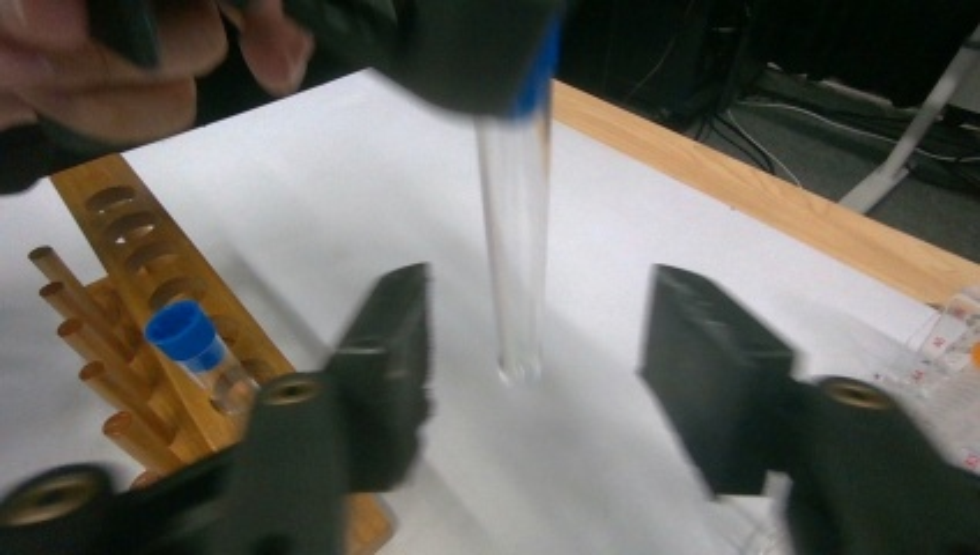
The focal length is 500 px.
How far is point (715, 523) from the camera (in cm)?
22.3
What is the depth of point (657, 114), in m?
1.631
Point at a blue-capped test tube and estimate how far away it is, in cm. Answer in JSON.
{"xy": [181, 331], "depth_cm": 14.6}
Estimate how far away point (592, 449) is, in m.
0.248
